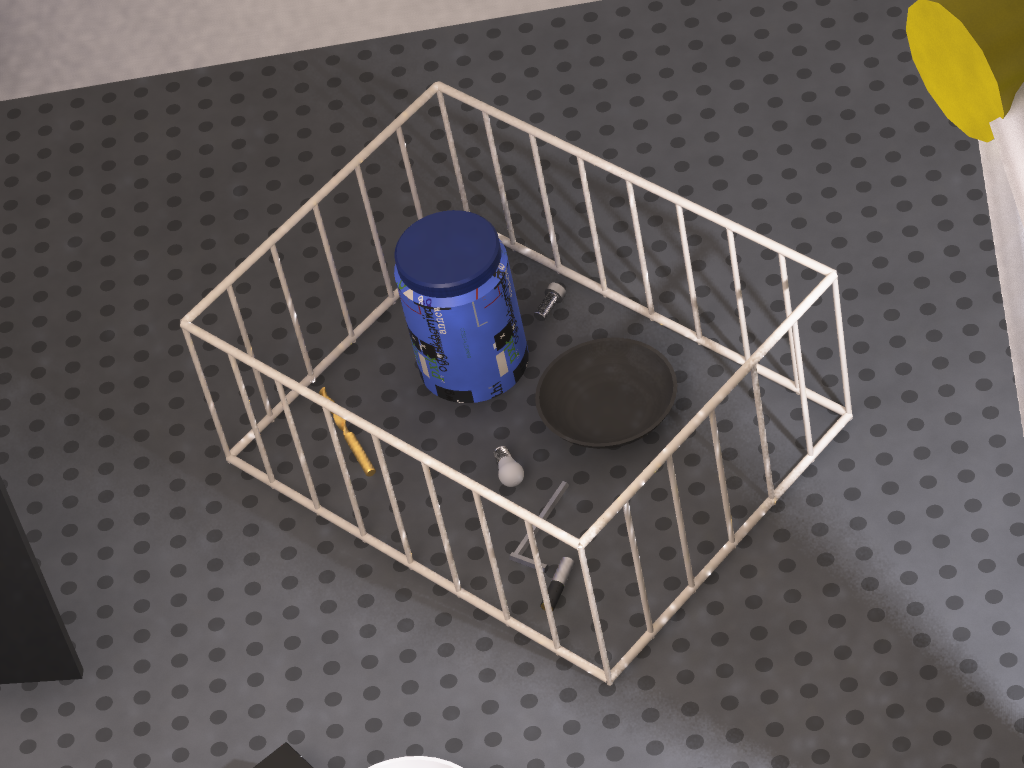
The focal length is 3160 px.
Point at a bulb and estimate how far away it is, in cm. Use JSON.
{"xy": [508, 467], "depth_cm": 235.3}
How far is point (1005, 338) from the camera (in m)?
2.388
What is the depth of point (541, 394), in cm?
239.0
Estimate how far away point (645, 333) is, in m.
2.446
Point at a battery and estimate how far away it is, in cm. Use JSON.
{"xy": [559, 581], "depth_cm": 228.7}
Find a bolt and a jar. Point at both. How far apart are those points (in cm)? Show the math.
Bolt: at (550, 300), depth ≈ 246.9 cm
Jar: at (460, 306), depth ≈ 233.7 cm
Offset across the image ≈ 6.9 cm
Depth offset = 246.9 − 233.7 = 13.2 cm
Total distance = √(offset across the image² + depth offset²) = √(6.9² + 13.2²) = 14.9 cm
